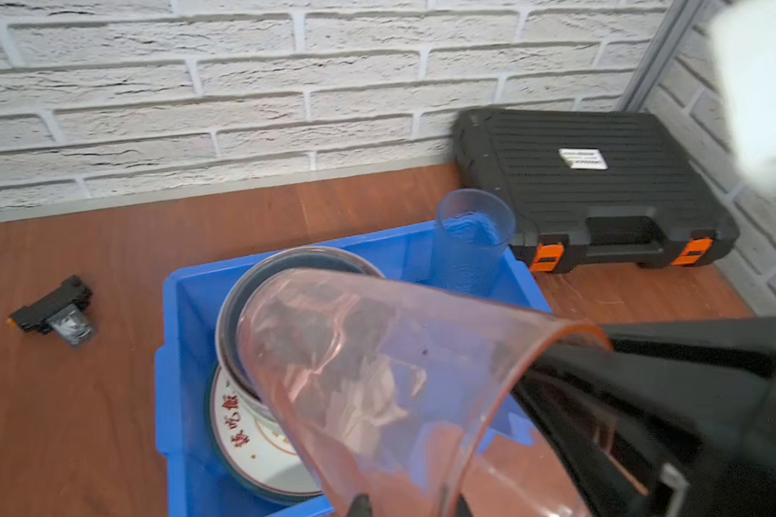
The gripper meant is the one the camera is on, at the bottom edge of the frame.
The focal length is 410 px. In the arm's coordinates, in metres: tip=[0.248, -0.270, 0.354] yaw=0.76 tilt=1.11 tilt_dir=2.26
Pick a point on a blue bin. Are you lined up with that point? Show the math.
Blue bin: at (180, 379)
Going straight down, the gripper lands at: (406, 514)
Offset right in the image ~ -0.155 m
Offset up in the image ~ 0.130 m
Image right, in the arm's axes = (cos(yaw), sin(yaw)) = (cos(0.76), sin(0.76)) = (0.725, 0.689)
Image up, in the arm's axes = (-sin(yaw), cos(yaw)) = (-0.689, 0.725)
Move = offset right * image right + offset up * image up = -0.155 * (0.725, 0.689) + 0.130 * (-0.689, 0.725) = (-0.202, -0.013) m
Goal = tip + move = (0.248, -0.270) + (-0.202, -0.013) = (0.046, -0.283) m
Distance to move = sqrt((-0.202)**2 + (-0.013)**2) = 0.202 m
Lined up (within 0.02 m)? 0.202 >= 0.02, so no
